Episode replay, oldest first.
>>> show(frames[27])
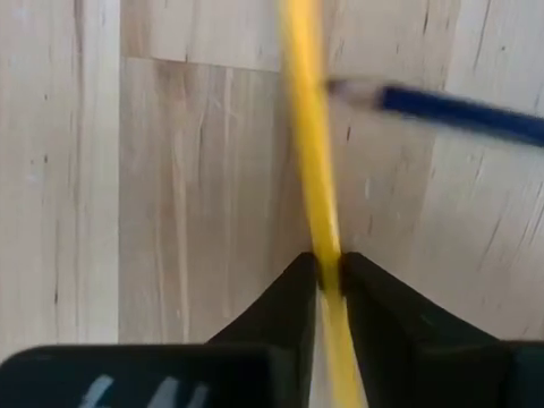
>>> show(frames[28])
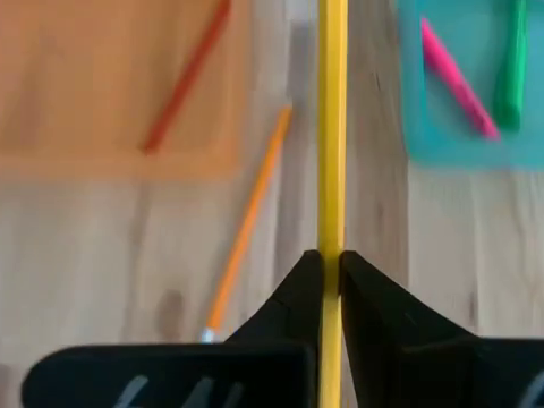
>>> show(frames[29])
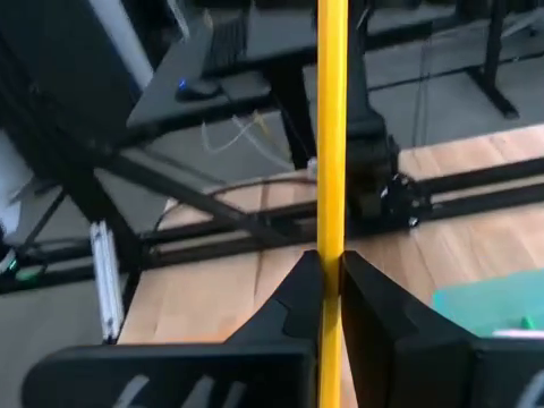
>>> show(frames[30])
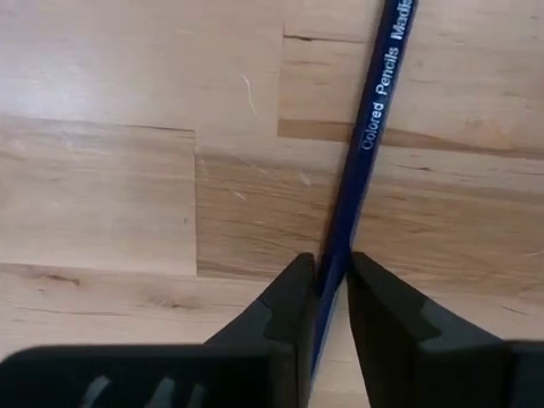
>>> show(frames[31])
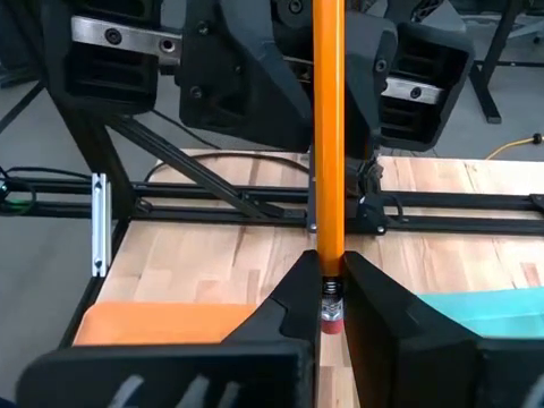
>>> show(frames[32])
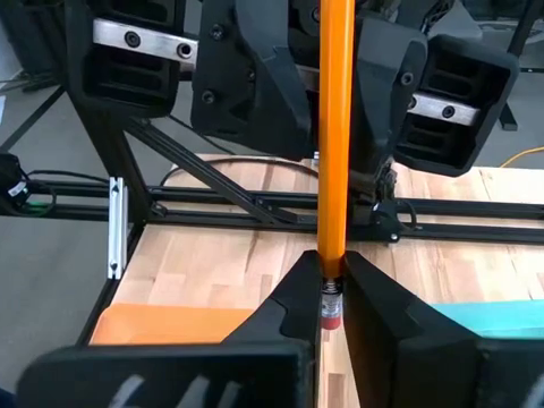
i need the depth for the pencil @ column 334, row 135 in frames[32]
About 3.8 inches.
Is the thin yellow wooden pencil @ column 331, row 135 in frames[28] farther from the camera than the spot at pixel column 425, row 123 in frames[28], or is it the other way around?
The spot at pixel column 425, row 123 in frames[28].
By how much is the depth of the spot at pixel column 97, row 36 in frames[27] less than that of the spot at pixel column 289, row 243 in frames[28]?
5.7 inches.
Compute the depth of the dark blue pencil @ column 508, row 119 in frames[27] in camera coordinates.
About 3.8 inches.
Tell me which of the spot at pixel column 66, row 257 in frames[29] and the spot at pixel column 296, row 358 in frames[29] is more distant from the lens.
The spot at pixel column 66, row 257 in frames[29].
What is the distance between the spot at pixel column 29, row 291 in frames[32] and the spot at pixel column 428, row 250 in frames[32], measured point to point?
About 64.7 inches.
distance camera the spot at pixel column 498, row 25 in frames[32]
About 119.8 inches.
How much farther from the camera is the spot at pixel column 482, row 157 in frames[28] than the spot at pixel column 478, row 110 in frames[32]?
2.9 inches.
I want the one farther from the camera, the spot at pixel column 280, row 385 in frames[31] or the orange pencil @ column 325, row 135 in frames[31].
The orange pencil @ column 325, row 135 in frames[31].
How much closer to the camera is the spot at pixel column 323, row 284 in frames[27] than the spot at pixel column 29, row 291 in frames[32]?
58.4 inches.
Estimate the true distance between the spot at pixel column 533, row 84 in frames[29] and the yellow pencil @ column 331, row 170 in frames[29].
About 113.0 inches.
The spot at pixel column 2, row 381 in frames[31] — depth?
About 52.0 inches.
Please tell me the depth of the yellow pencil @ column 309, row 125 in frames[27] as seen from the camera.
About 4.0 inches.
